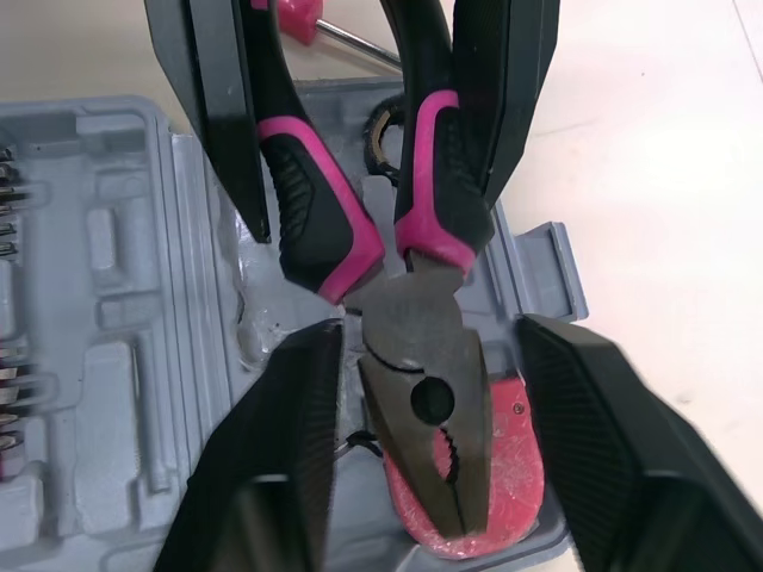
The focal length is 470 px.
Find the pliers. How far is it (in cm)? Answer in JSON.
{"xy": [422, 364], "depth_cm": 9.7}
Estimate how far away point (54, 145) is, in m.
0.184
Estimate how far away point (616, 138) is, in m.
0.239
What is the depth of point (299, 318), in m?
0.187
